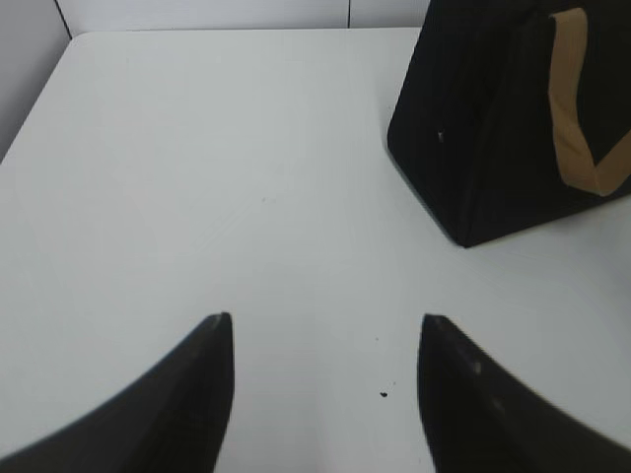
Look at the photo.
1. Shift the hand to face the bag at pixel (493, 117): how much over and up or down? Round it.
Right by 0.10 m, up by 0.03 m.
2. Advance the TCP 0.08 m along its approach direction: would it remain short of the bag at pixel (493, 117)? Write 1 for yes and 0 for no.
1
